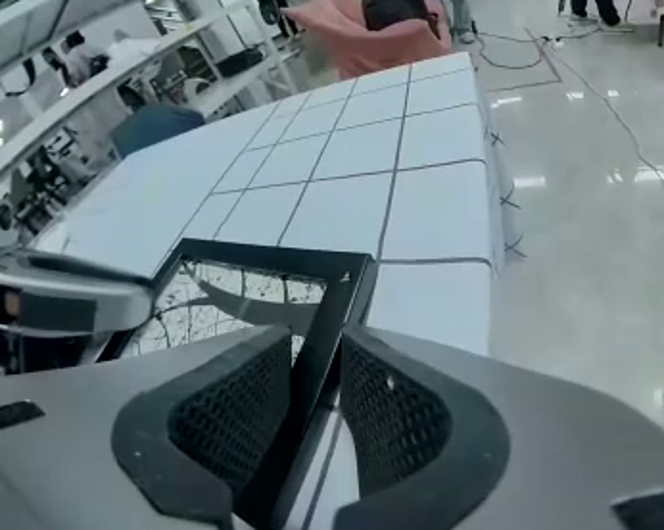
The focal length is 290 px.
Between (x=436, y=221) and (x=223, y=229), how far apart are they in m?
0.163

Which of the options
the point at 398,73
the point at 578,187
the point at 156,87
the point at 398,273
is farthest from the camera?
the point at 156,87

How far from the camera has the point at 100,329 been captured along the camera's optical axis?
14.2 centimetres

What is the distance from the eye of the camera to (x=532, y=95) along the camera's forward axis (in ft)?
4.261

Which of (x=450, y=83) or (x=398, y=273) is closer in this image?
(x=398, y=273)

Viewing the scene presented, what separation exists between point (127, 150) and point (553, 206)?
1.701m

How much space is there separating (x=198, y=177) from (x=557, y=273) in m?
1.074

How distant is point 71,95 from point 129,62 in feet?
0.984

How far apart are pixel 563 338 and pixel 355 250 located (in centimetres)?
93.8

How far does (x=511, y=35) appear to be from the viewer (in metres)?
1.744

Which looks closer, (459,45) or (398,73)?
(398,73)

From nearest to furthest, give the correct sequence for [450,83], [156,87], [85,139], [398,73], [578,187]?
[450,83] < [398,73] < [578,187] < [85,139] < [156,87]

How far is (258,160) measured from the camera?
276mm

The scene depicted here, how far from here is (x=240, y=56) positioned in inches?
59.08

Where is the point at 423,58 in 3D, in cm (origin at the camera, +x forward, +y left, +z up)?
(108.0, -44.3, 92.0)

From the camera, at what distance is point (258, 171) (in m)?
0.260

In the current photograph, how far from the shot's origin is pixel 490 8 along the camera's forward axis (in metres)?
2.240

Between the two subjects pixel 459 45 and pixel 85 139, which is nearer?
pixel 85 139

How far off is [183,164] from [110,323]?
304 millimetres

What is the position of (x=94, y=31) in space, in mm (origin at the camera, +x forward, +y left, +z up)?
(2311, 3228, 2910)

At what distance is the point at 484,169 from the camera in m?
0.154

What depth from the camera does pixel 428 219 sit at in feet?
0.506

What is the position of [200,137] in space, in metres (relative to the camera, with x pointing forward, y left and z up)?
(0.427, 0.225, 0.208)
